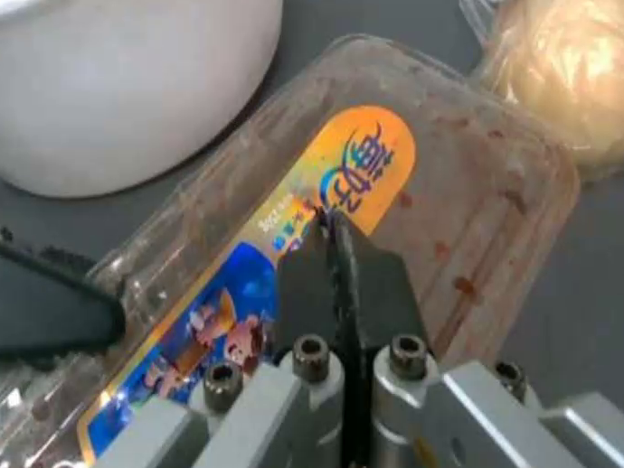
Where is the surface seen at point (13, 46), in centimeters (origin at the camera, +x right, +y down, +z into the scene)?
(-10.1, -4.8, 14.5)

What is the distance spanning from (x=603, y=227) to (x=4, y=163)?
0.841 feet

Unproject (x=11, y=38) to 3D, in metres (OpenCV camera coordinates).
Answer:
(-0.100, -0.049, 0.142)

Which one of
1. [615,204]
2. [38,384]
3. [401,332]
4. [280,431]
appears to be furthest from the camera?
[615,204]

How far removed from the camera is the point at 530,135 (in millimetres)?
186

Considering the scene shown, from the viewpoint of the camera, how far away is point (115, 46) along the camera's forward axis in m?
0.158

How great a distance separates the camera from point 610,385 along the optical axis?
14.8 cm

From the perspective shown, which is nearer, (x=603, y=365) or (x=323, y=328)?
(x=323, y=328)

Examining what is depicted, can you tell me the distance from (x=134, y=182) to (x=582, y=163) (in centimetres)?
20.1

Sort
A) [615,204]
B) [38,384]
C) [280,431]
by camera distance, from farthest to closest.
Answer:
[615,204], [38,384], [280,431]

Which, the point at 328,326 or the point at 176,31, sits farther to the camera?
the point at 176,31

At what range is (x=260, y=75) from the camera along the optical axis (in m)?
0.233

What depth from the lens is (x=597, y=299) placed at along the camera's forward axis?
165 millimetres

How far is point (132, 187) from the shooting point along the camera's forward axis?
21.3cm

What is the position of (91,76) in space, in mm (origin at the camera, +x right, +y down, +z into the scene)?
(-82, -44, 161)

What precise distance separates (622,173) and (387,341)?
0.156 m

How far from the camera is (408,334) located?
10.1 centimetres

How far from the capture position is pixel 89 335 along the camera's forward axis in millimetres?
114

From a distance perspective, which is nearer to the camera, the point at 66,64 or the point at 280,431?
the point at 280,431

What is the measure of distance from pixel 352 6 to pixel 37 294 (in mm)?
235

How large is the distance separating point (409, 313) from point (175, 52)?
0.124 meters

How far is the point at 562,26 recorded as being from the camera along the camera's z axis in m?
0.180
